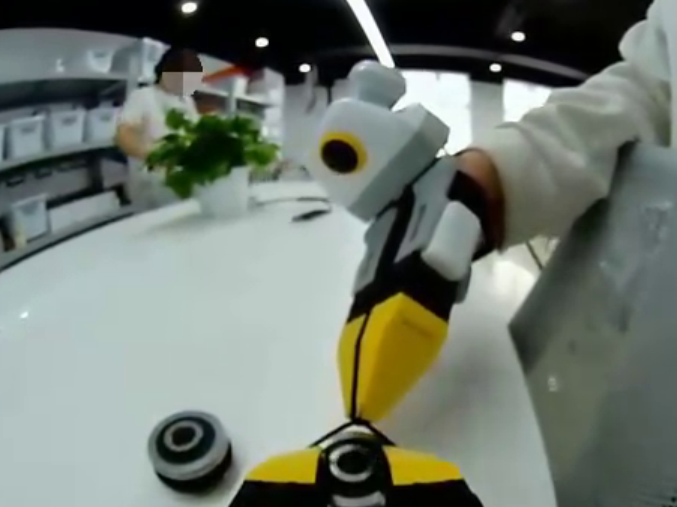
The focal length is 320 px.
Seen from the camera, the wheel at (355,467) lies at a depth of 11 centimetres.
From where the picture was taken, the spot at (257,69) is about 390 centimetres away.
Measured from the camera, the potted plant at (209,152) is 71 centimetres away.
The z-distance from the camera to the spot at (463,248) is 14 centimetres.
